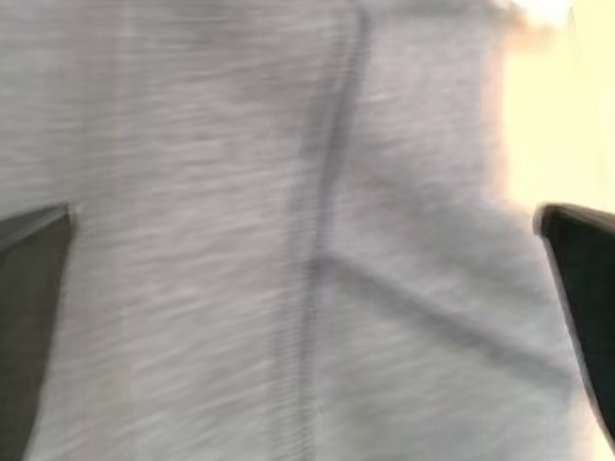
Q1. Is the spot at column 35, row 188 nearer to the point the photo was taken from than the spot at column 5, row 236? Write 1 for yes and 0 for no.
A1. 0

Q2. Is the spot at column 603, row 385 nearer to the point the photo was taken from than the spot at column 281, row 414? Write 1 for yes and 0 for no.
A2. 1

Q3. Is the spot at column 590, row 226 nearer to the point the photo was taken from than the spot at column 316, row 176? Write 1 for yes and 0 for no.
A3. 1

